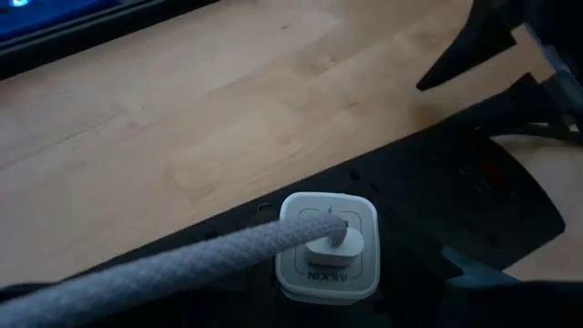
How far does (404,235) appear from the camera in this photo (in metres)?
0.080

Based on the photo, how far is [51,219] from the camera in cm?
19.1

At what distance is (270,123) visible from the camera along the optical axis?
0.246 m

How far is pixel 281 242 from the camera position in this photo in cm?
6.2

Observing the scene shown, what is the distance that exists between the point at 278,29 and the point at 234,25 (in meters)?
0.049

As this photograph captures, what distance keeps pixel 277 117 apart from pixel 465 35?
154mm

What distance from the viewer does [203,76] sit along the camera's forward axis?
0.903 feet

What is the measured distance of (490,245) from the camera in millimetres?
171

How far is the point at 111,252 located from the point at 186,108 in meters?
0.127

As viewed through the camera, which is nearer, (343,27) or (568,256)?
(568,256)

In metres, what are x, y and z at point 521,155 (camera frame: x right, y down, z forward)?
(0.184, -0.009, 0.236)

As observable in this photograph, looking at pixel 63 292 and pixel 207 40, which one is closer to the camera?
pixel 63 292

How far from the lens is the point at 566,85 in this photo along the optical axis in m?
0.170

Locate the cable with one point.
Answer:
[182,264]

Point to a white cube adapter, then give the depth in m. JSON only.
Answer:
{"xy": [354, 272], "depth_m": 0.083}

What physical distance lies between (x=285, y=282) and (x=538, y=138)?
10.80 inches

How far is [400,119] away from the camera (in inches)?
9.97

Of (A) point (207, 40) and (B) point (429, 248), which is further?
(A) point (207, 40)

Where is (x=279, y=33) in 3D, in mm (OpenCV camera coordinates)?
(-16, -145, 319)
